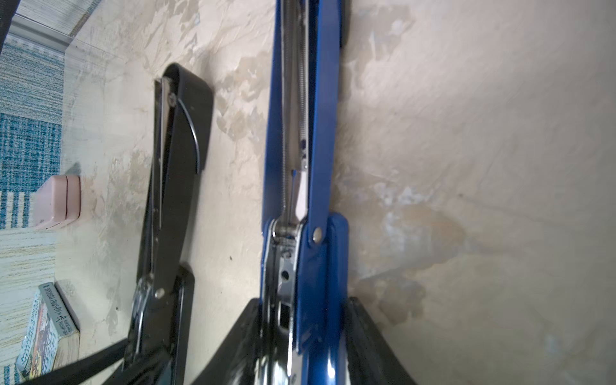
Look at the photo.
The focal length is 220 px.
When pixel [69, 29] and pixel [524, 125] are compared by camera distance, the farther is pixel [69, 29].
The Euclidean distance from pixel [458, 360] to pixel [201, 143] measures 17.6 centimeters.
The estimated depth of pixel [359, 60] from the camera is 10.0 centimeters.
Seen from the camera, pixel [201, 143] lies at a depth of 15.7 centimeters.
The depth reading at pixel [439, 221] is 8.1 centimeters.
